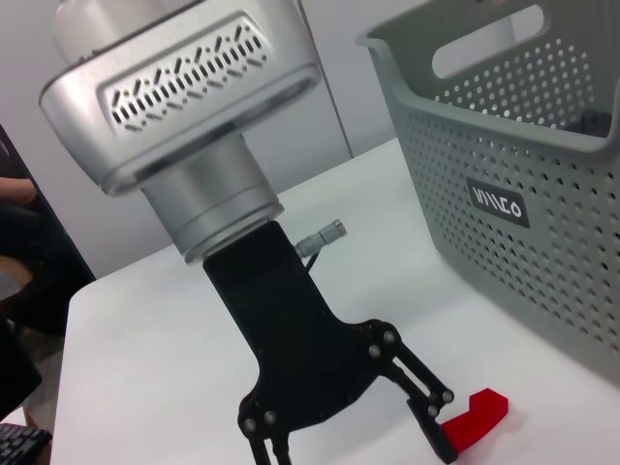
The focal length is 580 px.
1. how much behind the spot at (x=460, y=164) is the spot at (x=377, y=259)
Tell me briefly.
Close to 17.5 centimetres.
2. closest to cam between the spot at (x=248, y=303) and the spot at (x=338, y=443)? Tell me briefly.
The spot at (x=248, y=303), it seems.
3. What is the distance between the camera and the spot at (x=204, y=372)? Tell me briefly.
Looks like 48.1 centimetres.
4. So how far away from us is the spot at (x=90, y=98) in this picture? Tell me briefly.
Looks like 22.7 centimetres.
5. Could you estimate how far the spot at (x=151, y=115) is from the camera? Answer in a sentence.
I'd estimate 23.1 centimetres.
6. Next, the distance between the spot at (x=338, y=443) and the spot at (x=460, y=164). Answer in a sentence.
I get 18.8 centimetres.
